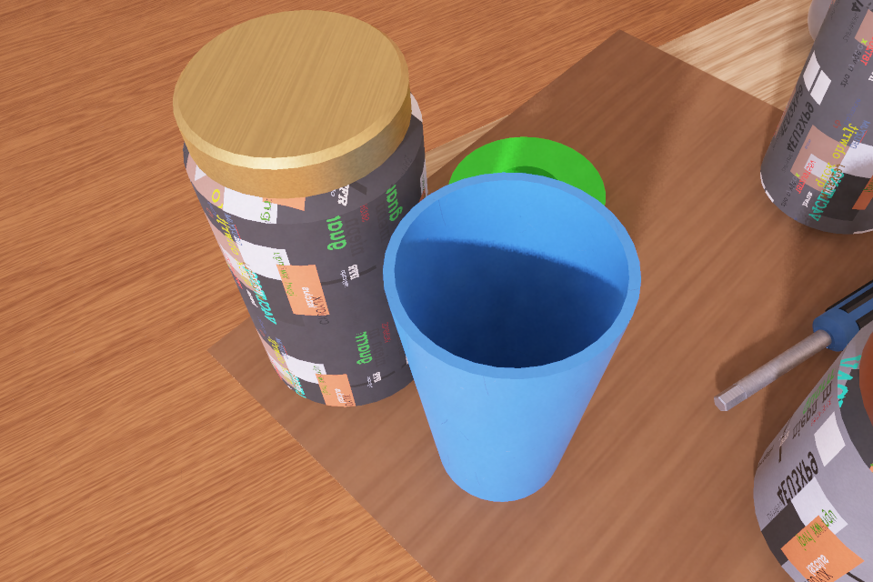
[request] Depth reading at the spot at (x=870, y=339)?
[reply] 20.2 centimetres from the camera.
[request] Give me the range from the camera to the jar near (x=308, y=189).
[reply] I'd estimate 19.8 centimetres.
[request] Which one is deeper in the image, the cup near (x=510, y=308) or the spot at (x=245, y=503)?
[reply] The spot at (x=245, y=503) is farther.
